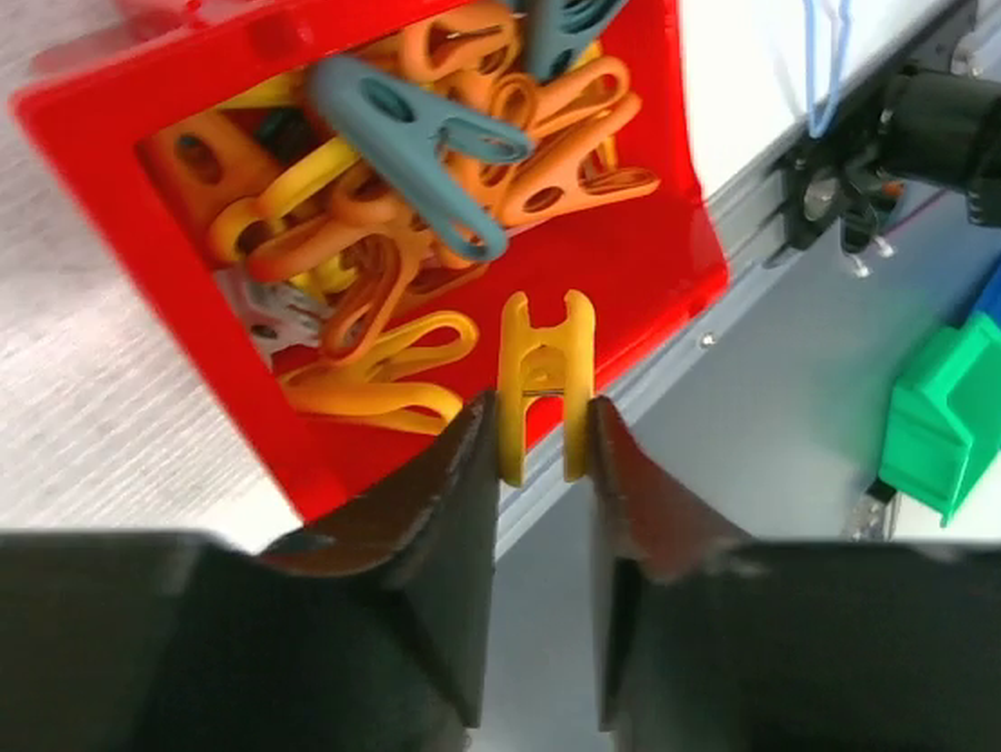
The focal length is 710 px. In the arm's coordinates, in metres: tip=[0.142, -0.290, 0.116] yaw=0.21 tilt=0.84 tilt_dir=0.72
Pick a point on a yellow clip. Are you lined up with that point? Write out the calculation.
Yellow clip: at (544, 362)
Where the gripper would land if lowered vertically: (411, 316)
Error right in the picture ~ -0.001 m
Error up in the picture ~ 0.013 m (measured parallel to the ground, though from here the point appears below the landing spot)
Picture right, in the arm's axes = (cos(yaw), sin(yaw)) = (cos(0.21), sin(0.21)) = (0.978, 0.208)
Picture up, in the arm's axes = (-sin(yaw), cos(yaw)) = (-0.208, 0.978)
Move = error right * picture right + error up * picture up = -0.001 * (0.978, 0.208) + 0.013 * (-0.208, 0.978) = (-0.004, 0.013) m
Goal = tip + move = (0.142, -0.290) + (-0.004, 0.013) = (0.138, -0.277) m
Length of the move = sqrt((-0.004)**2 + 0.013**2) = 0.014 m
Lined up (within 0.02 m)? 0.014 < 0.02, so yes
